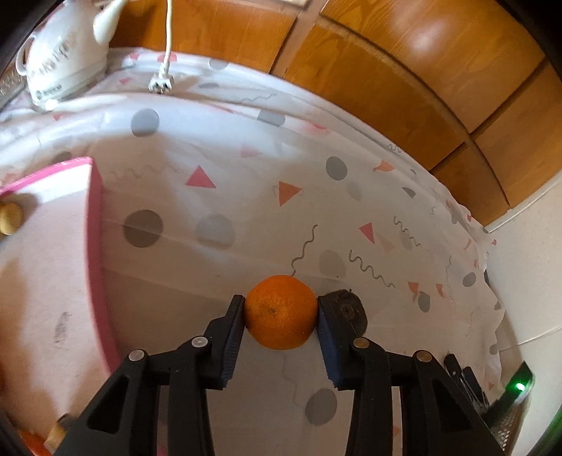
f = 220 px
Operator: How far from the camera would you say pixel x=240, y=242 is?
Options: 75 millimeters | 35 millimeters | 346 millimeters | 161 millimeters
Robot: 161 millimeters
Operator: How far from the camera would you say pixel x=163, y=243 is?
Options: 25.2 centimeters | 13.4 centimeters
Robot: 13.4 centimeters
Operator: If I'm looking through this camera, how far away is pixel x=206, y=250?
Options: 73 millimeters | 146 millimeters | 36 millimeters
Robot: 146 millimeters
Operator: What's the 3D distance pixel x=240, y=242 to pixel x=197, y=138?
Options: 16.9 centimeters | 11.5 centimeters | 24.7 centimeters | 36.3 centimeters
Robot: 11.5 centimeters
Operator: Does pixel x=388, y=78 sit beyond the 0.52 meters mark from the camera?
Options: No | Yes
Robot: No
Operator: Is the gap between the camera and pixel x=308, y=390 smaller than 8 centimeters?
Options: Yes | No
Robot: No
